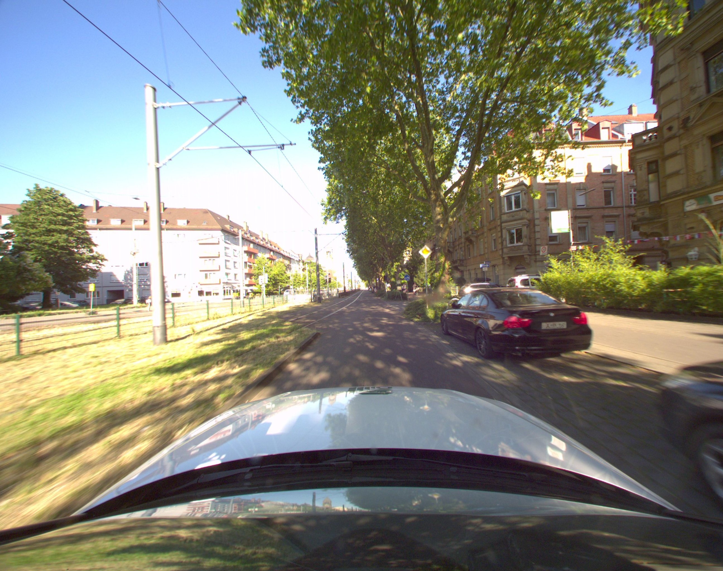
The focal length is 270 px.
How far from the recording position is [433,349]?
6599mm

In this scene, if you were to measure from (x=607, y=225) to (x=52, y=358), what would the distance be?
39.8 meters

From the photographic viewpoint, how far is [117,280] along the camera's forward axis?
2142 inches

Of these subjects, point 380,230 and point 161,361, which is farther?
point 380,230

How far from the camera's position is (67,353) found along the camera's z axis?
7.36 m

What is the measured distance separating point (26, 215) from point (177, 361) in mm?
49397

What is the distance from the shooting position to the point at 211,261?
5819 centimetres

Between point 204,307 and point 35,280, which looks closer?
point 204,307

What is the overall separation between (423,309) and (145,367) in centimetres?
931

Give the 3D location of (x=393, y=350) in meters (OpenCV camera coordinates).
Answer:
(0.67, 1.61, 6.68)

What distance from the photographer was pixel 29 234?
33316 mm

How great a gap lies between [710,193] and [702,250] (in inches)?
96.6

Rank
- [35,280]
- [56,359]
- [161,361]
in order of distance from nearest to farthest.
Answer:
1. [161,361]
2. [56,359]
3. [35,280]

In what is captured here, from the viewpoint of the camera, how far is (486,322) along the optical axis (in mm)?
5423

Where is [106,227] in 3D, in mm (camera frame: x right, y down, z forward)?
(-52042, -11014, 54032)

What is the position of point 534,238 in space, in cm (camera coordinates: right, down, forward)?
(1728, -459, 2781)

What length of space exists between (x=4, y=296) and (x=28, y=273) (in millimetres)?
8253

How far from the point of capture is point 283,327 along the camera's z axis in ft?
36.2

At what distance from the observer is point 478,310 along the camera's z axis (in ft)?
19.4

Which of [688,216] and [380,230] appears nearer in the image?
[688,216]

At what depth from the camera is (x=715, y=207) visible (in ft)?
38.5

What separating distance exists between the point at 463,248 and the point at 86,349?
135 feet

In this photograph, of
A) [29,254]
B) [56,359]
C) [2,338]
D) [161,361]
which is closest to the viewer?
[161,361]
